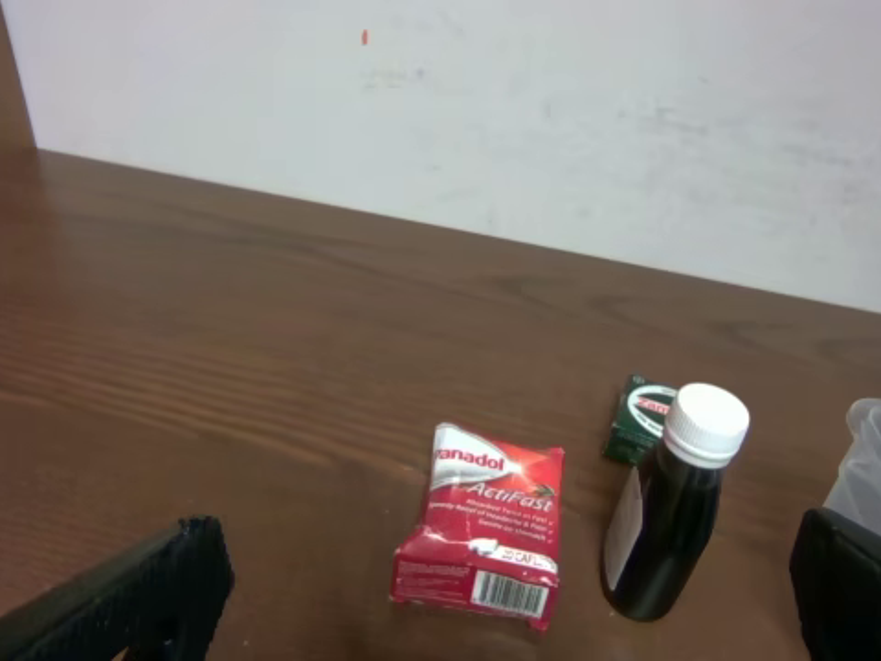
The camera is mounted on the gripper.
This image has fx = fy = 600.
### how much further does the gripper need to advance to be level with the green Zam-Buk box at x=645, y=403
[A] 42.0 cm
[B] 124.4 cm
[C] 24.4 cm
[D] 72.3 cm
[C]

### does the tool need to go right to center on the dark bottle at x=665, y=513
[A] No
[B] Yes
[B]

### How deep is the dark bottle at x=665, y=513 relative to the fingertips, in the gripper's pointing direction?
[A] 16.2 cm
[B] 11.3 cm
[B]

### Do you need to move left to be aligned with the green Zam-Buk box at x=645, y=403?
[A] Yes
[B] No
[B]

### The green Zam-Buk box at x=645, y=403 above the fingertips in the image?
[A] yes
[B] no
[A]

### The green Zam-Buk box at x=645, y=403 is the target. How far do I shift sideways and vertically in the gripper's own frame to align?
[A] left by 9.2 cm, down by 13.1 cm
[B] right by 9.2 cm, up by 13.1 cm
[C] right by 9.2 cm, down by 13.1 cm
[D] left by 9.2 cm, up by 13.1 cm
[C]

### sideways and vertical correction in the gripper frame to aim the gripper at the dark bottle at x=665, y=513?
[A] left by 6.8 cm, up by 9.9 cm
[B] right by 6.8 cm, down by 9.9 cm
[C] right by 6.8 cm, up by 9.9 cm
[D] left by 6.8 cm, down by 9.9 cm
[B]

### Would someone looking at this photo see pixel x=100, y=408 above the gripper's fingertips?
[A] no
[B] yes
[B]

